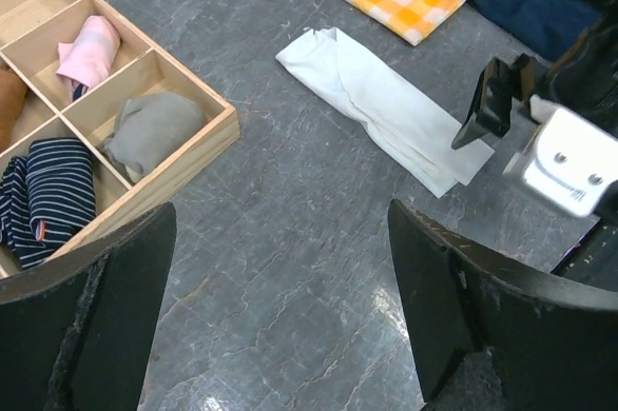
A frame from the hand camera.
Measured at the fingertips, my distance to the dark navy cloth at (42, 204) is 25.5 centimeters.
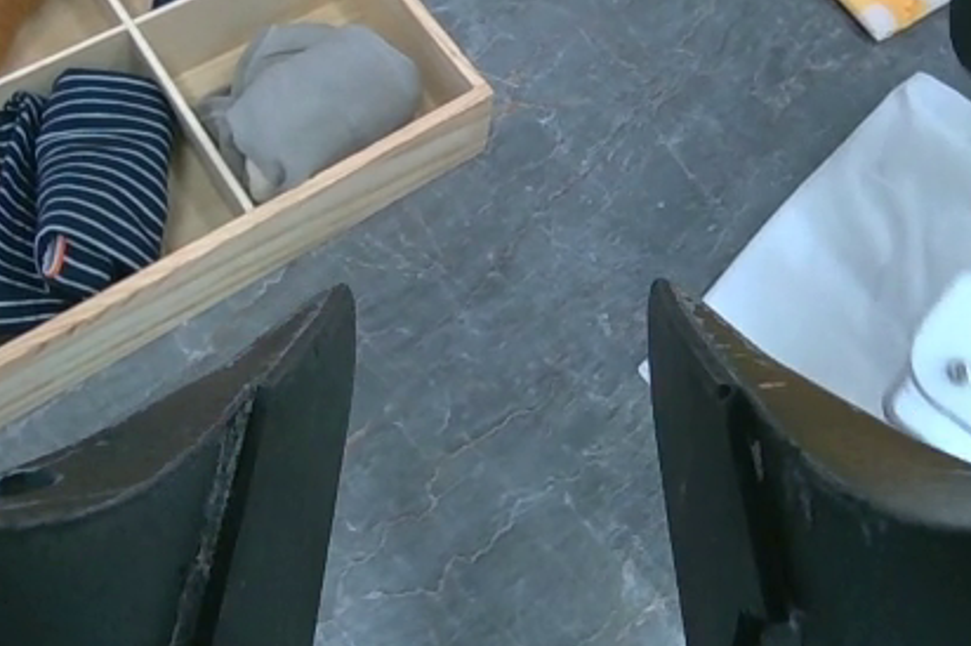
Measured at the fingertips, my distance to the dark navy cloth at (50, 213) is 25.9 centimeters.
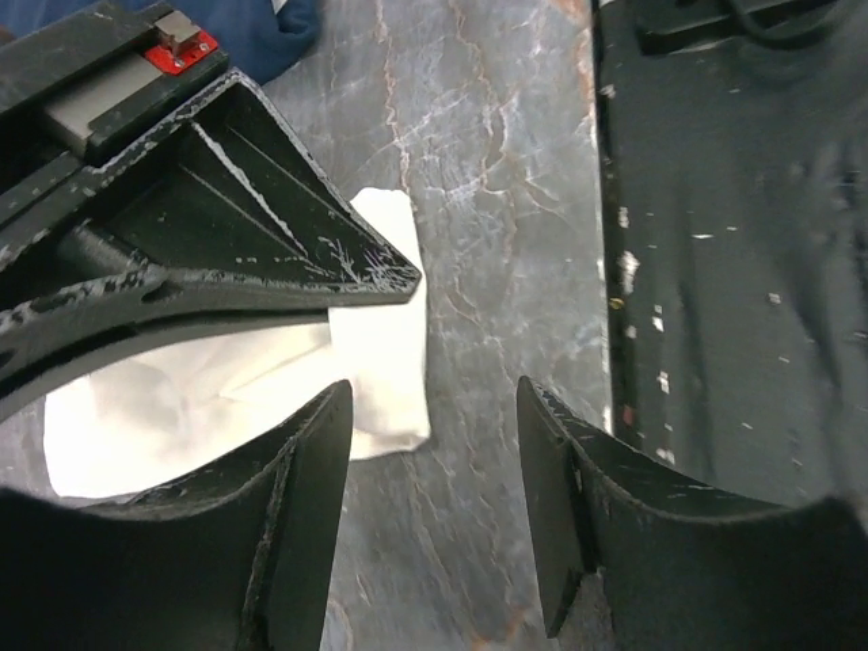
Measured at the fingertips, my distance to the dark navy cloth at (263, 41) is 17.6 centimeters.
